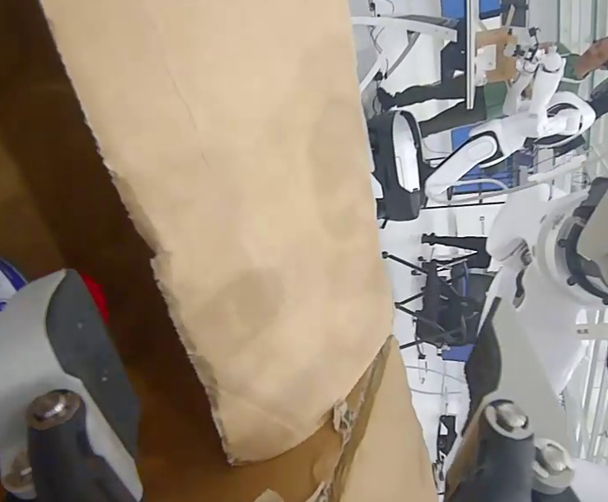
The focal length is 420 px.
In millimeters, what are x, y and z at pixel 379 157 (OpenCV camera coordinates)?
(465, -567, 2602)

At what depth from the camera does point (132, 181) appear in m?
0.103

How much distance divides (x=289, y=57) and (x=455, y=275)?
4059 mm

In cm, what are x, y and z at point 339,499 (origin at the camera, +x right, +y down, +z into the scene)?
(1.3, 8.9, 14.1)

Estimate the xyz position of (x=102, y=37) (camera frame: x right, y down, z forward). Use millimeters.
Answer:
(-46, -48, 94)

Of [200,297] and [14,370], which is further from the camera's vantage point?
[200,297]

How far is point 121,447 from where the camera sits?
0.082m

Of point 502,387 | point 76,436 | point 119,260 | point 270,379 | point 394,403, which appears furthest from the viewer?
point 119,260

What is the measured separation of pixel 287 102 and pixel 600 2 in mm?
7807

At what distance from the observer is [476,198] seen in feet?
17.575

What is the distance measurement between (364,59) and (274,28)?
9.736 ft

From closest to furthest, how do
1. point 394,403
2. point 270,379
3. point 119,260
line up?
point 270,379 < point 394,403 < point 119,260

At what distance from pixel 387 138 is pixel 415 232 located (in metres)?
1.908

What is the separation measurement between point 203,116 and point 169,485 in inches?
5.38

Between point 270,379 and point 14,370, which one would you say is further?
point 270,379

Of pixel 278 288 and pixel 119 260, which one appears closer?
pixel 278 288

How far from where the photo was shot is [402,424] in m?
0.209

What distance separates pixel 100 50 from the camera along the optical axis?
0.094 metres

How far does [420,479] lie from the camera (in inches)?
8.54

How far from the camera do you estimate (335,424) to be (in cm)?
16.7

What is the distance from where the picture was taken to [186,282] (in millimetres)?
116

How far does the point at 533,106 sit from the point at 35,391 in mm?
2524

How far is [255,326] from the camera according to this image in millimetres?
138
